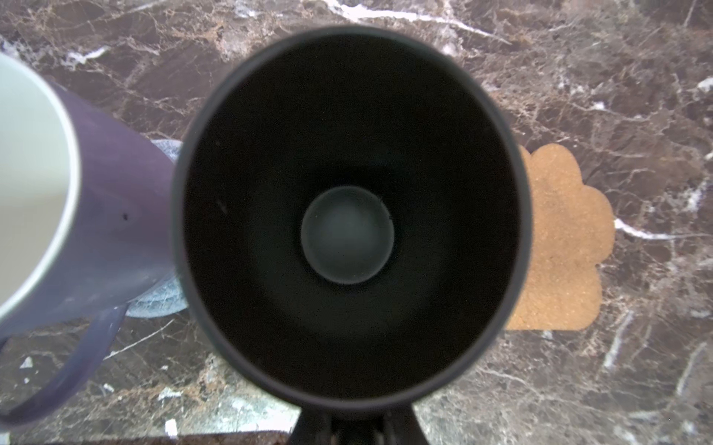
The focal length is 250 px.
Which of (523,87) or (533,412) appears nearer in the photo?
(533,412)

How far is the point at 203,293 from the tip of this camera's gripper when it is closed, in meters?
0.06

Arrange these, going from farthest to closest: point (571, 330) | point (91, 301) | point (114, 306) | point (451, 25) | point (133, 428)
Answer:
1. point (451, 25)
2. point (571, 330)
3. point (133, 428)
4. point (114, 306)
5. point (91, 301)

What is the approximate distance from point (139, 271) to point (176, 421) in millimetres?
106

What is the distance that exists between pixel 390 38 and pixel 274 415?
192mm

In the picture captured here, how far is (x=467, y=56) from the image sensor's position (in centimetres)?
19.0

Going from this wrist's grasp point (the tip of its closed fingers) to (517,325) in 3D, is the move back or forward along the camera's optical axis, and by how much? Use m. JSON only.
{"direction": "forward", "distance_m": 0.070}

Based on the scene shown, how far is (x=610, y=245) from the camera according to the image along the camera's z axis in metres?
0.17

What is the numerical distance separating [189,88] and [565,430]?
0.34 meters

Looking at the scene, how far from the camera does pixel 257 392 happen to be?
157 millimetres

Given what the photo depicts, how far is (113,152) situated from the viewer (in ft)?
0.29

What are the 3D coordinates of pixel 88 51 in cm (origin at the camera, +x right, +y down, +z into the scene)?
(-18.6, -11.2, 17.5)

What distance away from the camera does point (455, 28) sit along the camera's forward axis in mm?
192

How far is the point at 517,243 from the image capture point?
0.06 meters

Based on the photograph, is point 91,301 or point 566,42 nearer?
point 91,301

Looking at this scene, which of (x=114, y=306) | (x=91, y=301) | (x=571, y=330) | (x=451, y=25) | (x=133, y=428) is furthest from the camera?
(x=451, y=25)

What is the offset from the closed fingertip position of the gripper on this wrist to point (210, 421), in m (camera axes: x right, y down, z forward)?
(-0.088, 0.064, 0.060)

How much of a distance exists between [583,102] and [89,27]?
1.198 feet

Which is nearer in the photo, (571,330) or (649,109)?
(571,330)

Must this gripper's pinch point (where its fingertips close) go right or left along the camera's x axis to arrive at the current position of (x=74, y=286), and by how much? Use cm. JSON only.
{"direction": "left", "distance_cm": 9.1}

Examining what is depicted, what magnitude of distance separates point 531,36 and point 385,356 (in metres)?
0.25

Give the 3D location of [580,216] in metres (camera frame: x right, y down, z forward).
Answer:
(0.157, -0.004, 0.174)

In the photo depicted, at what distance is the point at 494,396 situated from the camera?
0.539ft

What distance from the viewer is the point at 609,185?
18.5 cm

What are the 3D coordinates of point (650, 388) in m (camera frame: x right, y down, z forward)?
(0.202, 0.106, 0.171)

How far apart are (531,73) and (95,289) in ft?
0.93

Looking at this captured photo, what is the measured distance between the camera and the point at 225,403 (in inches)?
6.13
